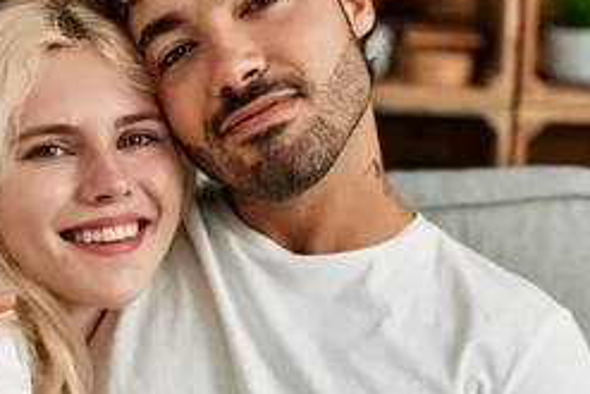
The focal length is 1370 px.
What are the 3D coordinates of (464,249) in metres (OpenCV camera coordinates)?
(0.16, 0.05, 1.33)

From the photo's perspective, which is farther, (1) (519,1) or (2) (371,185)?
(1) (519,1)

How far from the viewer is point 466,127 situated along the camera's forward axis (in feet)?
8.02

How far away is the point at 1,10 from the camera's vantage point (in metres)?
1.27

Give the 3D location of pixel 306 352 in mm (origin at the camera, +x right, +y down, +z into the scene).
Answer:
(11, 142, 1251)

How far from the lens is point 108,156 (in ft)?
3.99

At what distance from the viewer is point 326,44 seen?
1.28 metres

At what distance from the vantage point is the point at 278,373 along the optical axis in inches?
49.2

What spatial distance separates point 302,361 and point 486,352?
17 centimetres

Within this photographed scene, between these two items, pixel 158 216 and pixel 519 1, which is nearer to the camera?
pixel 158 216

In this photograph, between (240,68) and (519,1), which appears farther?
(519,1)

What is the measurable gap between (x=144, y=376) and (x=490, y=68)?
1.02 meters

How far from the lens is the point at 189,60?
126 cm

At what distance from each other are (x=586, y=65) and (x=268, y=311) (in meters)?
1.01

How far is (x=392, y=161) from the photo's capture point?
2441mm

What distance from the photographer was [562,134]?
96.8 inches

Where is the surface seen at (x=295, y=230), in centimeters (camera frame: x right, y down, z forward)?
(0, 3, 134)

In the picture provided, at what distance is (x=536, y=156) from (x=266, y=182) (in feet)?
4.25

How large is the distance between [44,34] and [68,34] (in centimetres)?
3

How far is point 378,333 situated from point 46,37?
402 millimetres

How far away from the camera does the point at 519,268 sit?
1450 millimetres
